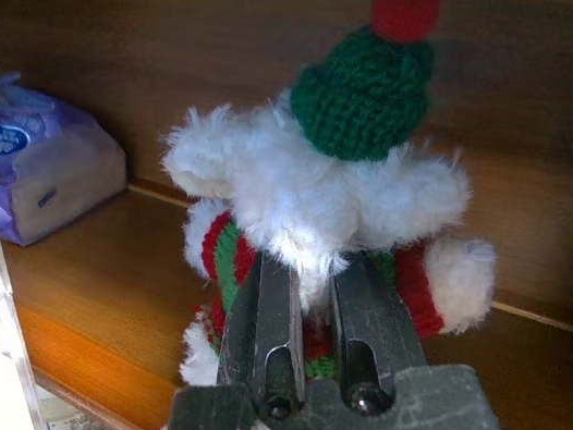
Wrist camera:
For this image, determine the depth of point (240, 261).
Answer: Close to 104mm.
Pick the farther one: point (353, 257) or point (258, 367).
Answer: That would be point (353, 257).
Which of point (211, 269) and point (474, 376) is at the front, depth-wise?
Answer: Point (474, 376) is in front.
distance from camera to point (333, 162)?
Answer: 95mm.
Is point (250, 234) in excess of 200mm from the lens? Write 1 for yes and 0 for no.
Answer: 0
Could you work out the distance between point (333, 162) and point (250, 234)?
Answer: Around 25mm, point to point.
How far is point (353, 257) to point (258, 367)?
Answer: Close to 33mm.
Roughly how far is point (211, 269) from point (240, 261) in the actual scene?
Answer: Best guess: 23mm.
